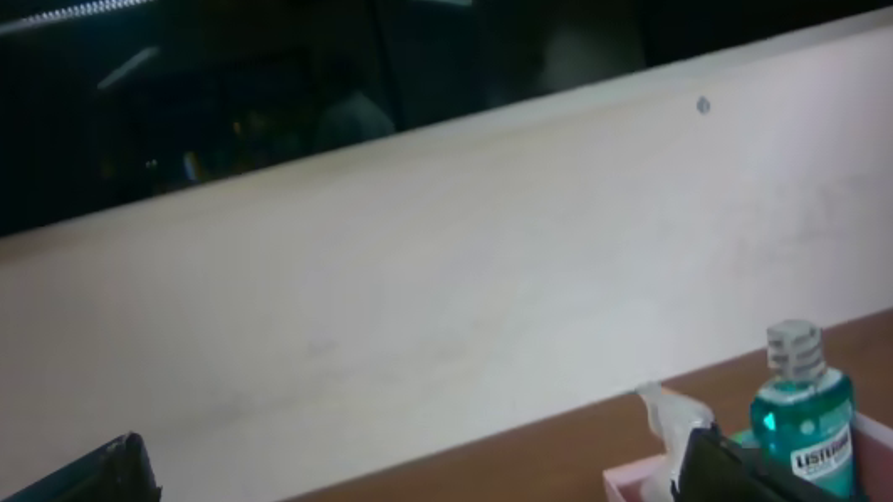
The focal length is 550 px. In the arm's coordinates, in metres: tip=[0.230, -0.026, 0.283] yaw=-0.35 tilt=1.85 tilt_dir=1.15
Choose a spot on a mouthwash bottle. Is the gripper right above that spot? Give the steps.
Mouthwash bottle: pixel (801, 407)
Going straight down, the gripper lands: below the picture
Offset right in the picture ≈ 0.225 m
Offset up in the picture ≈ 0.256 m
Picture right, in the arm's axes = (cos(yaw), sin(yaw)) = (cos(-0.35), sin(-0.35)) = (0.939, -0.343)
Picture up, in the arm's axes = (-sin(yaw), cos(yaw)) = (0.343, 0.939)
Move = offset right * picture right + offset up * picture up = 0.225 * (0.939, -0.343) + 0.256 * (0.343, 0.939) = (0.299, 0.163) m
Target = tip + move = (0.230, -0.026) + (0.299, 0.163) = (0.529, 0.137) m
Length of the move = sqrt(0.299^2 + 0.163^2) = 0.341 m
Lined up (within 0.02 m)? 0.341 >= 0.02, so no
